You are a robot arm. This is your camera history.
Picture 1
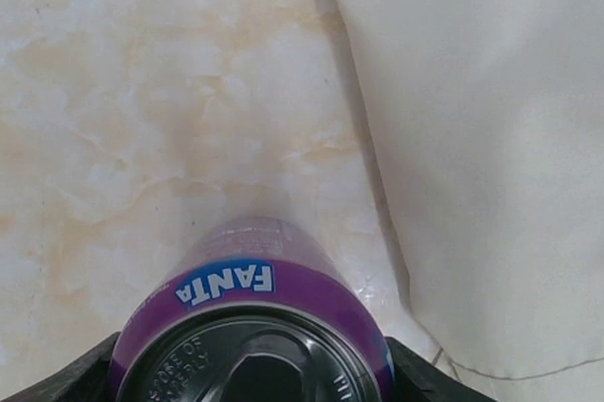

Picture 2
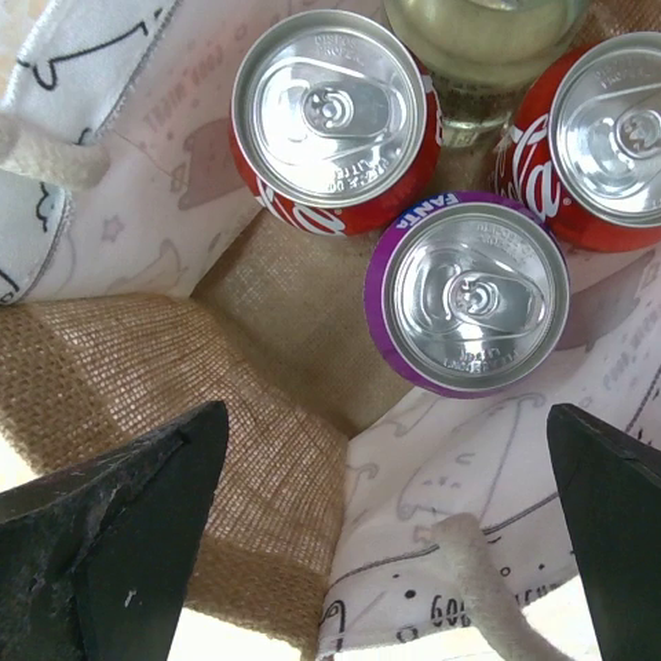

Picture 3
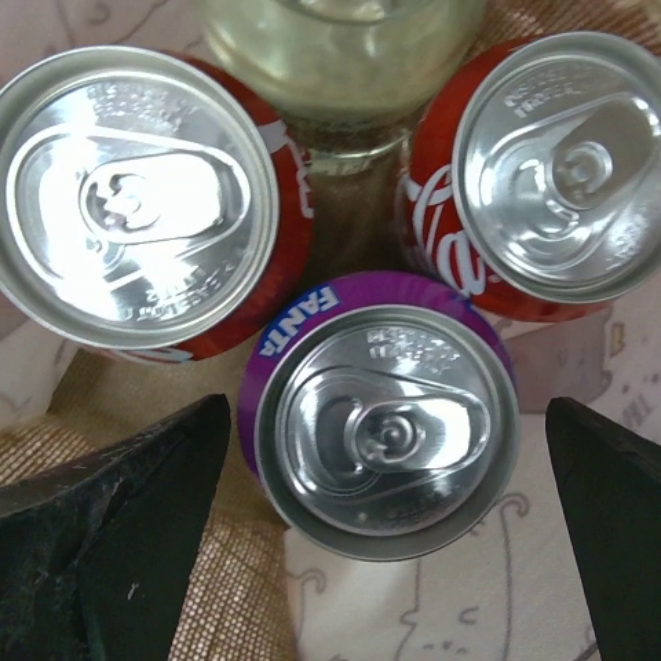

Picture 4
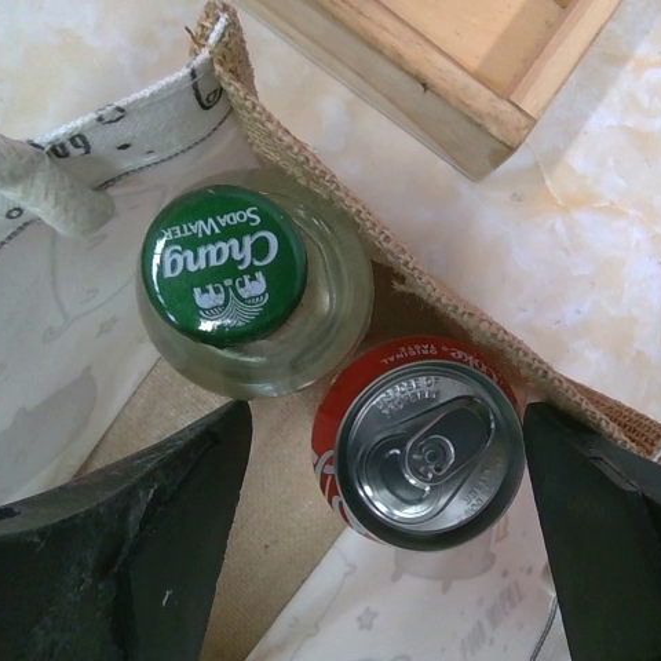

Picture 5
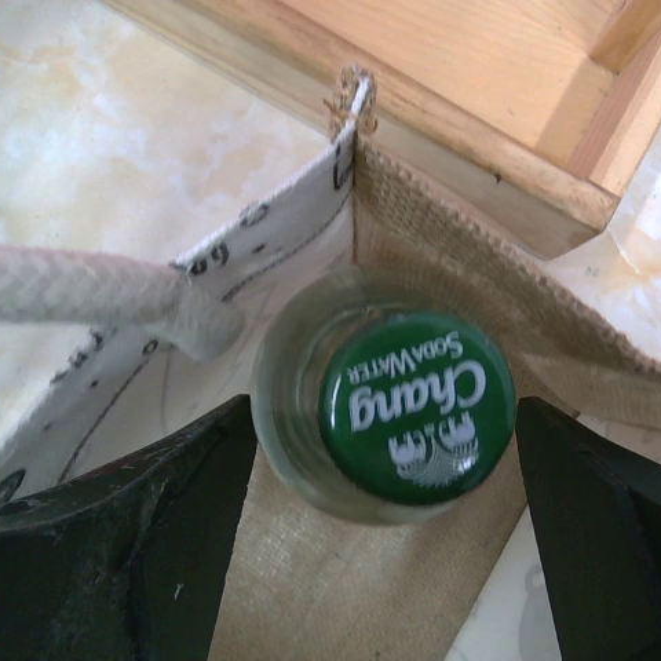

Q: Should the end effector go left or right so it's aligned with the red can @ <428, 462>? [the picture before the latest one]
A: Right.
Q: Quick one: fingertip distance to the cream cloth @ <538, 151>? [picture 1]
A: 0.114 meters away.
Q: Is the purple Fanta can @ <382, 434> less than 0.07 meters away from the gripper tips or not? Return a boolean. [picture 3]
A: True
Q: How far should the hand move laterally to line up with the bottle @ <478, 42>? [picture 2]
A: Roughly 0.026 meters to the right.
